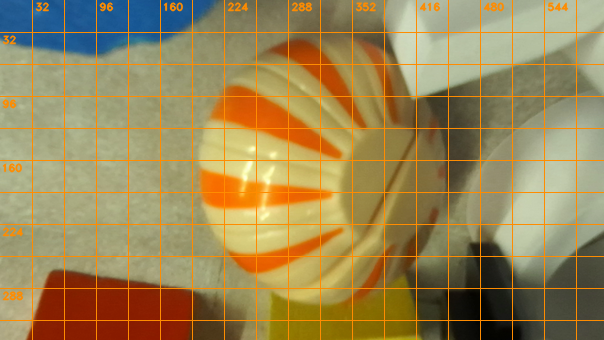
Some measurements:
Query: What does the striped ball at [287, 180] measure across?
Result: Around 4.8 cm.
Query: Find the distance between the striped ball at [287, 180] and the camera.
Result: Around 10.8 cm.
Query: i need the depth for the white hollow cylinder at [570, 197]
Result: Around 12.7 cm.
